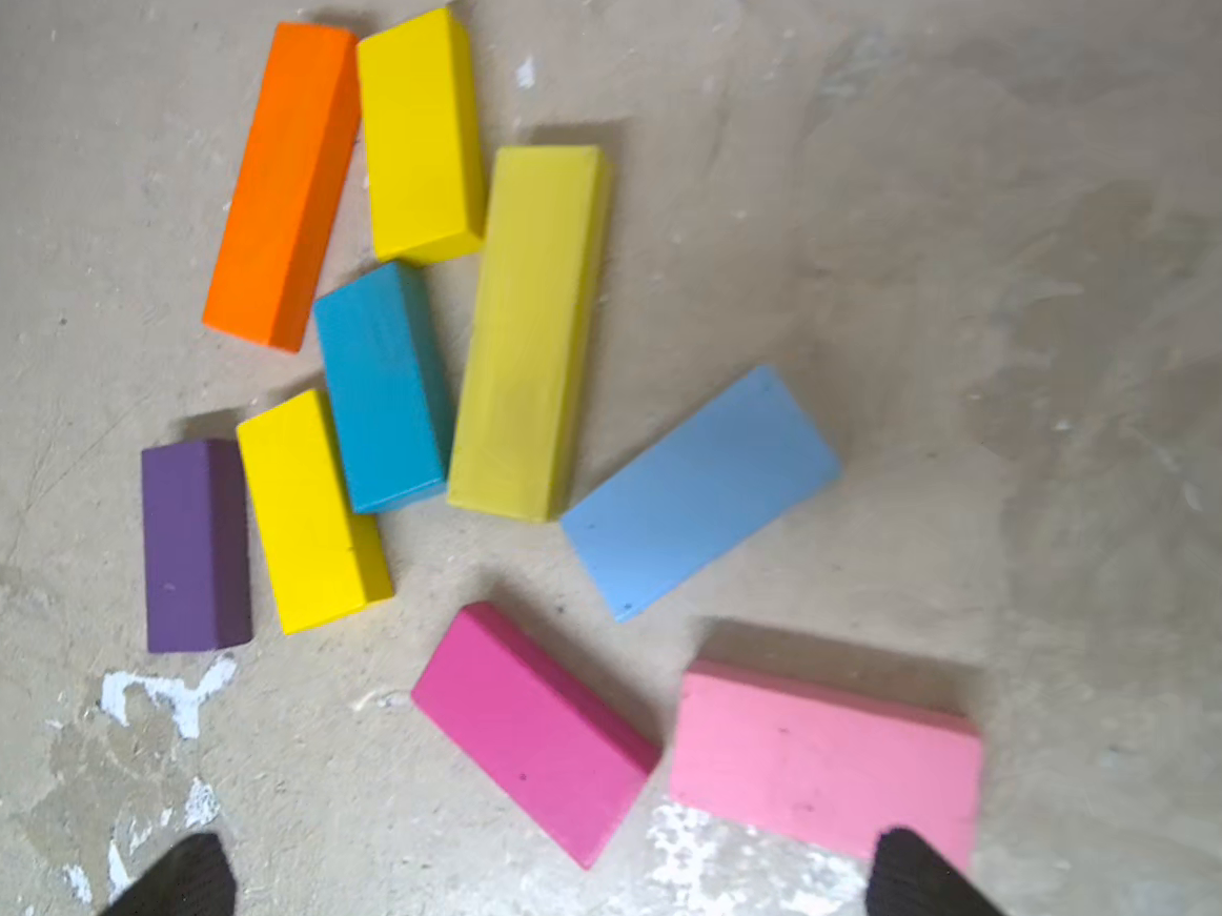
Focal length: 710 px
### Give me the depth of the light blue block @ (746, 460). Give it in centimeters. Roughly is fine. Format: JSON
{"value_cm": 16}

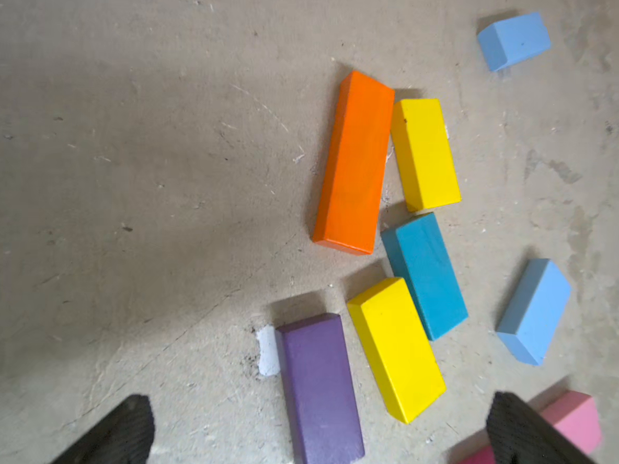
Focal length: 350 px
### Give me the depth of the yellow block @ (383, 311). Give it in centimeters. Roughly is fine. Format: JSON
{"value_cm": 17}

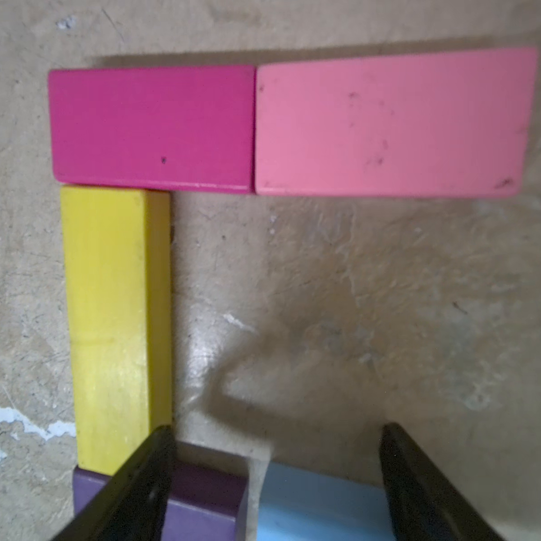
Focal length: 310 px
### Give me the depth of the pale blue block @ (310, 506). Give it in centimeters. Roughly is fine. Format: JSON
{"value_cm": 9}

